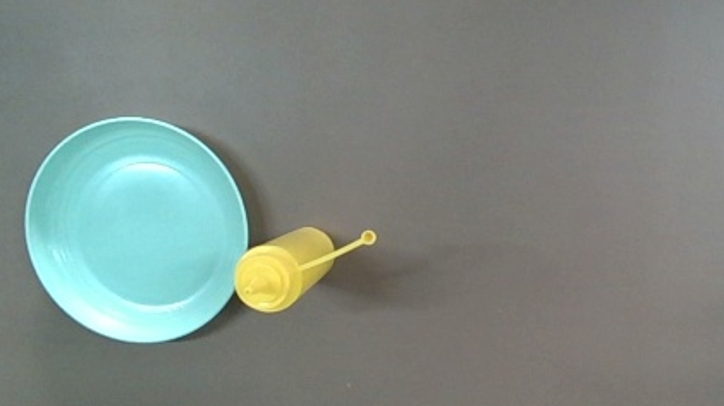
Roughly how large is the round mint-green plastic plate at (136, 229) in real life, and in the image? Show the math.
Physical size ≈ 19.7 cm
Edges: (136, 119), (136, 341)
Apparent size = 341 − 119 = 222 px
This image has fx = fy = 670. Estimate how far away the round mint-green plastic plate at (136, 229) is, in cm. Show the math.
Depth = focal length × physical size ÷ apparent size = 670 × 19.7 ÷ 222 = 59.5 cm
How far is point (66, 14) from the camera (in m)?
0.582
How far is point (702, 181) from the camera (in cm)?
58.7
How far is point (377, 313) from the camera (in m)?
0.607
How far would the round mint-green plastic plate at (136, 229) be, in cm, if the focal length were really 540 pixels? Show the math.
Depth = focal length × physical size ÷ apparent size = 540 × 19.7 ÷ 222 = 47.9 cm
